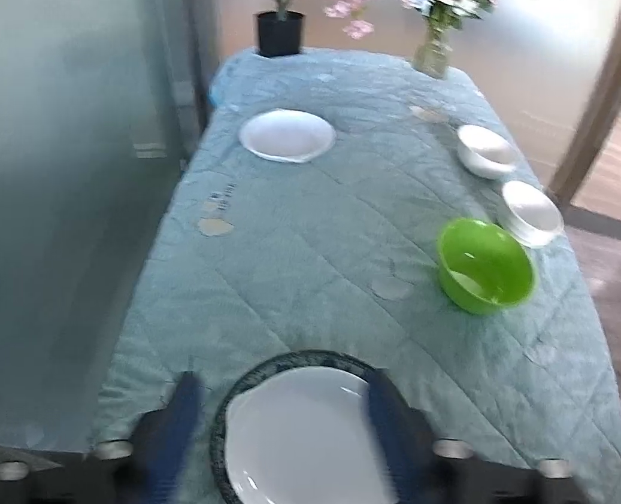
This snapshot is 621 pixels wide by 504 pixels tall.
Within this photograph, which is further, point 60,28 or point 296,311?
point 60,28

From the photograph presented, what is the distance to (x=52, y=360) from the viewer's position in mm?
668

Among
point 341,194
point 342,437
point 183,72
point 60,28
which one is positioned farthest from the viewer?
point 183,72

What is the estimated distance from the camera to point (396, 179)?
522 millimetres

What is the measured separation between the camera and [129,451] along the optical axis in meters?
0.068

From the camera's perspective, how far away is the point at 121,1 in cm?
67.6

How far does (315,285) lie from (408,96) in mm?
538

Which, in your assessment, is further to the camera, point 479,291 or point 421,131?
point 421,131

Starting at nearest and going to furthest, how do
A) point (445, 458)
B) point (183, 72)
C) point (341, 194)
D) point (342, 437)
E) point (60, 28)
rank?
1. point (445, 458)
2. point (342, 437)
3. point (341, 194)
4. point (60, 28)
5. point (183, 72)

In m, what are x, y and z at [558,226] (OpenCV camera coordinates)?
(0.341, -0.041, 0.420)

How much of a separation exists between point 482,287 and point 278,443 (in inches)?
11.38

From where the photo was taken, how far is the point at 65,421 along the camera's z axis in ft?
2.072

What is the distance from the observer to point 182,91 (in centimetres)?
93.8

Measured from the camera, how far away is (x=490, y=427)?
29.4cm

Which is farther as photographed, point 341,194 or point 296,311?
point 341,194

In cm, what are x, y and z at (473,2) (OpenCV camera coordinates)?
(38.0, -57.3, 63.5)

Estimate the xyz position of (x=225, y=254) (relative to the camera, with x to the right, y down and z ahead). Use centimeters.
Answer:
(-9.7, 0.2, 41.1)

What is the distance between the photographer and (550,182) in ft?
4.200

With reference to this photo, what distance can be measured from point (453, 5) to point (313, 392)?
807mm

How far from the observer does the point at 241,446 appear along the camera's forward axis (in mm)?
255

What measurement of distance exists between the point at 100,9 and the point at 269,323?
2.814 feet

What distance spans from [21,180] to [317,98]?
66.2cm

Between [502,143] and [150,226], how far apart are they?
968 mm
